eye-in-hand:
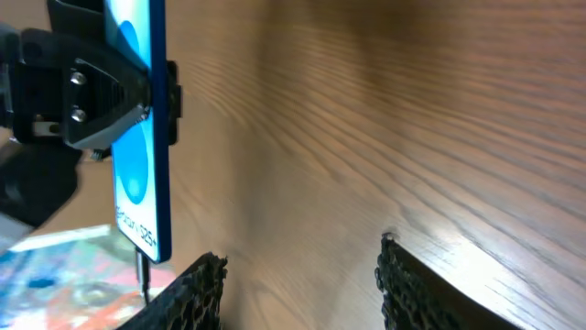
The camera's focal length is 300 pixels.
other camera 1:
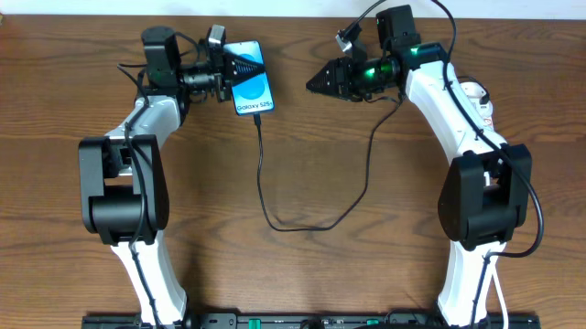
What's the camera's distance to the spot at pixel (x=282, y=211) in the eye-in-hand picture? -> About 36.3 centimetres.
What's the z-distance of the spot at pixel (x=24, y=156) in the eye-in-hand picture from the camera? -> About 22.0 centimetres.
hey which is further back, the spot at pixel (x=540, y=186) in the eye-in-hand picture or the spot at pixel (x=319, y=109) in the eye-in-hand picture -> The spot at pixel (x=319, y=109) in the eye-in-hand picture.
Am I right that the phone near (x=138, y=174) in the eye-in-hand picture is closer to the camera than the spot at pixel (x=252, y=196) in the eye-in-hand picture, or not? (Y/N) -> Y.
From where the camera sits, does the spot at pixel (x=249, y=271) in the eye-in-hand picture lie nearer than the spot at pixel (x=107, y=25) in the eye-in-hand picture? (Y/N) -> N.
